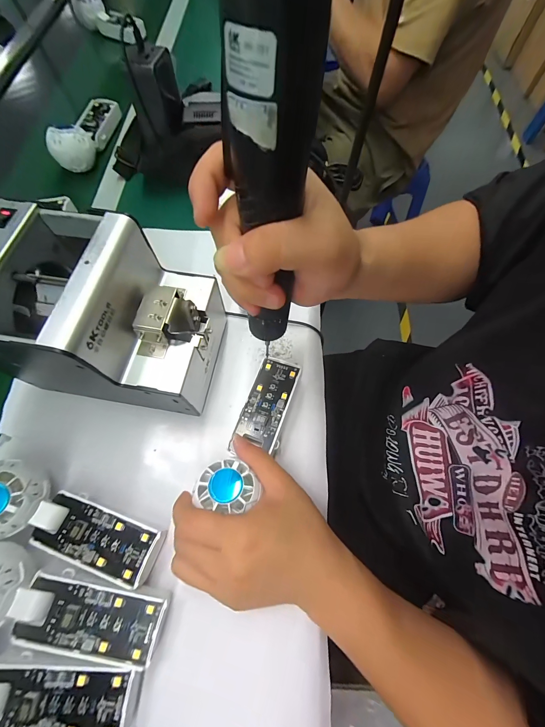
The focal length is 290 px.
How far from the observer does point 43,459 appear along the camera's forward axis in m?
0.298

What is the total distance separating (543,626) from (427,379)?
0.197 meters

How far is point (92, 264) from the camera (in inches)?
8.58

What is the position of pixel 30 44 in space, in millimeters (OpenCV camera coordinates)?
(-886, -1168, 1068)

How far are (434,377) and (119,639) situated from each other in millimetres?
357

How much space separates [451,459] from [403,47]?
29.81 inches

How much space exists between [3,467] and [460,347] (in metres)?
0.422

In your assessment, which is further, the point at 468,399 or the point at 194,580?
the point at 468,399

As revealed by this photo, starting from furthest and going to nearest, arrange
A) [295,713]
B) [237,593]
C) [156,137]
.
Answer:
[156,137] → [295,713] → [237,593]

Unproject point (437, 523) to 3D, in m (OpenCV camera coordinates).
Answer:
(0.164, 0.160, 0.290)

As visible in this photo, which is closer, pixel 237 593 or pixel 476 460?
pixel 237 593

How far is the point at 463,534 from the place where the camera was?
265mm

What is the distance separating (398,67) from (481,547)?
2.740 ft

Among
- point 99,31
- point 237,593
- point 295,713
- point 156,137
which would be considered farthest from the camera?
point 99,31

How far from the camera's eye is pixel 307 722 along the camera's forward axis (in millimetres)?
230

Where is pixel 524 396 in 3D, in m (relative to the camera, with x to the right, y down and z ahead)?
(0.190, 0.025, 0.219)

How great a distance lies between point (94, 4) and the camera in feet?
2.204

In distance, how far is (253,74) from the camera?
4.14 inches

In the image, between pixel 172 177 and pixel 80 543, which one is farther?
pixel 172 177

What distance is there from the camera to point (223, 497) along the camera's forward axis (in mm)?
231

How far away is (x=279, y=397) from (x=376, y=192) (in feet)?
2.650

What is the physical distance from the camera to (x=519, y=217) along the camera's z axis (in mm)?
253

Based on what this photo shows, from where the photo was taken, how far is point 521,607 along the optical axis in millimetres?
203
